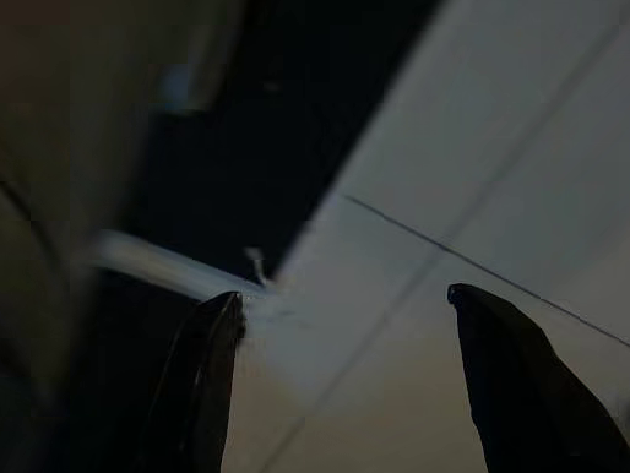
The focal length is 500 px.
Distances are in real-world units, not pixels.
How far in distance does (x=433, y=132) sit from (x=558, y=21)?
0.19 m

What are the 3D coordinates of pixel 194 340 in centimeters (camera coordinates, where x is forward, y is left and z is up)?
(8.6, 2.1, -1.8)

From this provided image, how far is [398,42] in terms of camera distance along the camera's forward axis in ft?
1.85

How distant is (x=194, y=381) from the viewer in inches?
3.04

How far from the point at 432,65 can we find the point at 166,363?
57.0 cm

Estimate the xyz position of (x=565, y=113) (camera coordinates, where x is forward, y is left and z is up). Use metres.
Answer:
(0.634, -0.318, 0.156)

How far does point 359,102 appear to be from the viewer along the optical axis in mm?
583

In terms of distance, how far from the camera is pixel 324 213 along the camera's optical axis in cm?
63.3

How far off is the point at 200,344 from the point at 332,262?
57.8 centimetres

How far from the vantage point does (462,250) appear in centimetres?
68.6

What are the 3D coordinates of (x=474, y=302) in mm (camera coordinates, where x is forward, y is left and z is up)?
(102, -32, -13)

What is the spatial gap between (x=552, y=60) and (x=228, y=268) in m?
0.47

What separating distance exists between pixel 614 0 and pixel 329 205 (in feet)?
1.35

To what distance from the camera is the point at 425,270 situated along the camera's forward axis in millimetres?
690

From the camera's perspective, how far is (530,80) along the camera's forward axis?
2.002 ft

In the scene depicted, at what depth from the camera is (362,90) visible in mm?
578

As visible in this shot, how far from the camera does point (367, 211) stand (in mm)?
640

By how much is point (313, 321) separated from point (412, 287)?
0.15m

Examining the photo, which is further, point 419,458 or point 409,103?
point 419,458
